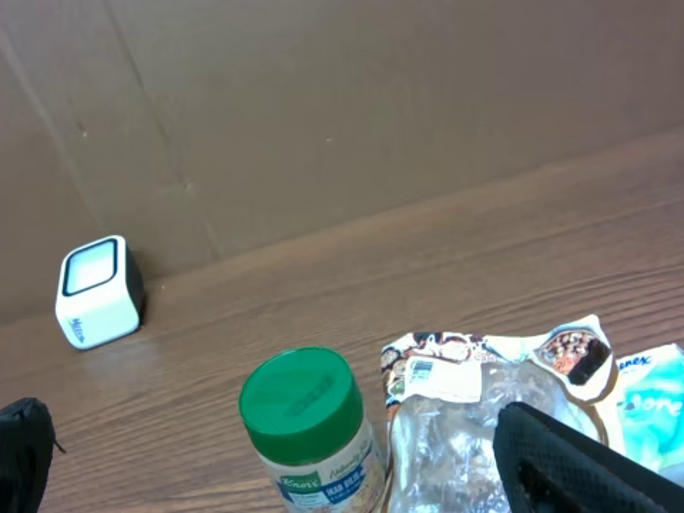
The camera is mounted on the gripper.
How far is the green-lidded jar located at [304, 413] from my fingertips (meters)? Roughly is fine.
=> 0.14 m
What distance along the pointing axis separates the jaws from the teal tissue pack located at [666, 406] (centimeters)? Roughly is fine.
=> 10 cm
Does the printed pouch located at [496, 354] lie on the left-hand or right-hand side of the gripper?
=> right
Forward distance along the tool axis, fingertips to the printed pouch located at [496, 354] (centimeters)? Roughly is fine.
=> 17 cm
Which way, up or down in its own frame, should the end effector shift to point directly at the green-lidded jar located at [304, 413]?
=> down
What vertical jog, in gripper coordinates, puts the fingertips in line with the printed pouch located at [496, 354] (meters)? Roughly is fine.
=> down: 0.11 m
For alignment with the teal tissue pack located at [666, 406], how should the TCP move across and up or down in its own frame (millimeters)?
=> right: 187 mm; down: 87 mm
